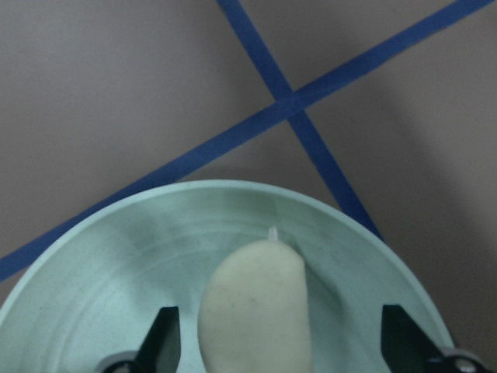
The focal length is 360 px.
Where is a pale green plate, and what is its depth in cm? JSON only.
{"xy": [93, 287], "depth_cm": 16.3}
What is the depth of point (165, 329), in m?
0.129
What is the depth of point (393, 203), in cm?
17.3
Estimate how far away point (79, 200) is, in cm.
17.4
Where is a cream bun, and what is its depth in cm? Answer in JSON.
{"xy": [256, 307], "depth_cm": 13.2}
